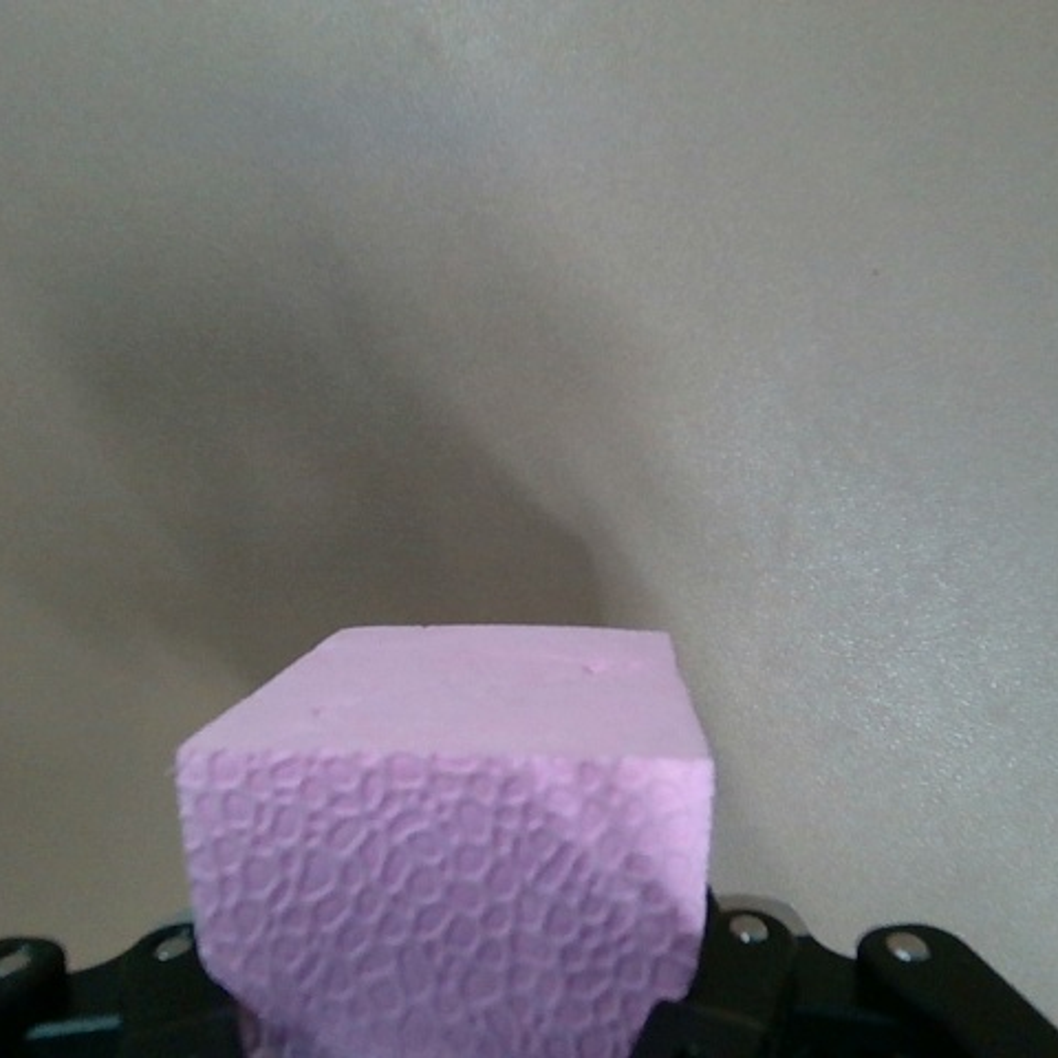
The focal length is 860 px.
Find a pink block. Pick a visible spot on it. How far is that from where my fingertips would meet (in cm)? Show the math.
Where the fingertips would meet: at (495, 843), depth ≈ 16.4 cm
Pink block: at (446, 825), depth ≈ 9.8 cm
Forward = object depth − fingertip depth = 9.8 − 16.4 = -6.6 cm
Right of the fingertips ≈ -0.1 cm
Down from the fingertips ≈ -2.6 cm
Total distance = √(forward² + right² + down²) = √((-6.6)² + (-0.1)² + (-2.6)²) = 7.1 cm
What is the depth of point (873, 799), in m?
0.20
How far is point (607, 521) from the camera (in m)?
0.20
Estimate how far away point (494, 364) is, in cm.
19.8
